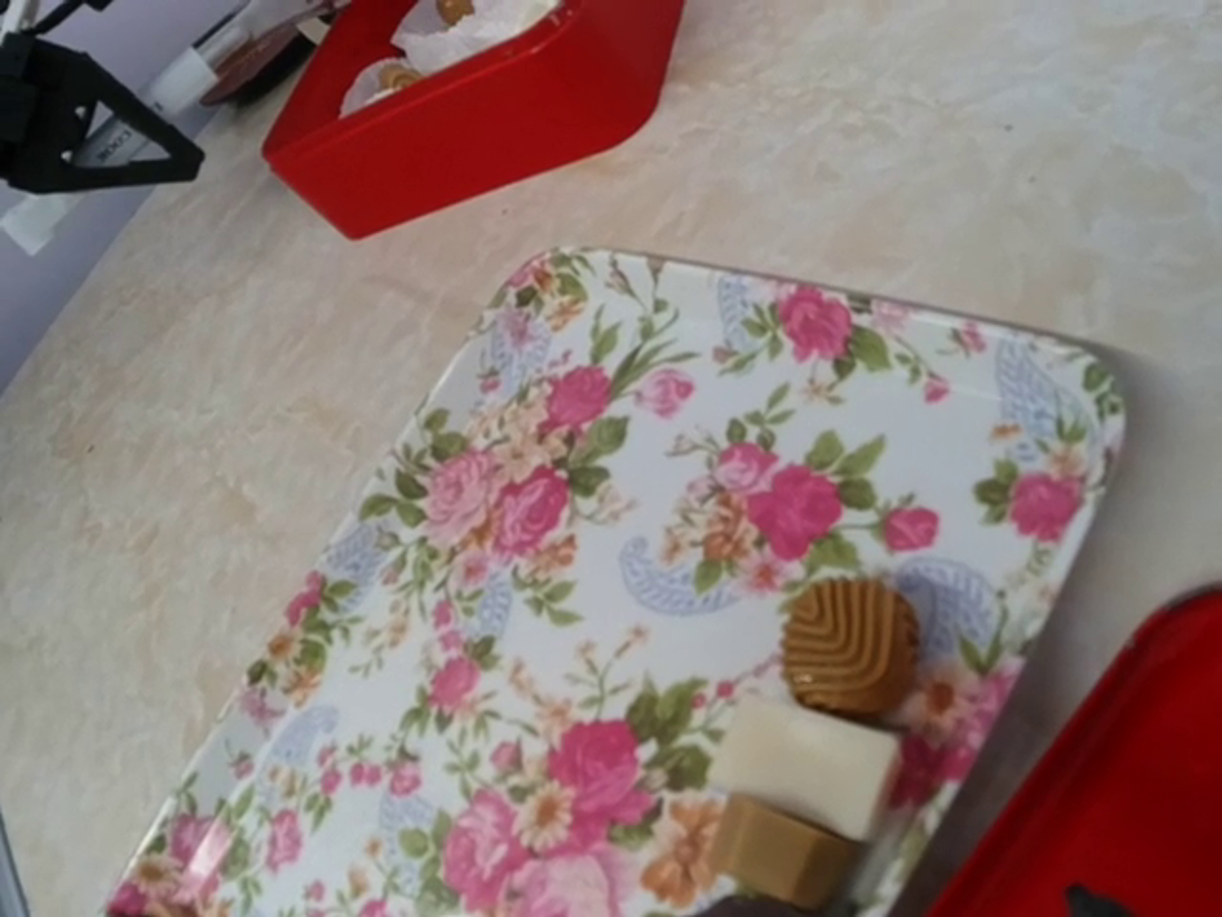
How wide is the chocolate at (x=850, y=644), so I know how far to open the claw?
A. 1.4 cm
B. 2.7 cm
B. 2.7 cm
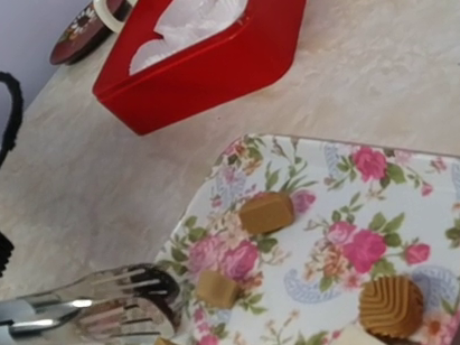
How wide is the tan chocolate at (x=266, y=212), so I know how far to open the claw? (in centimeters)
2.2 cm
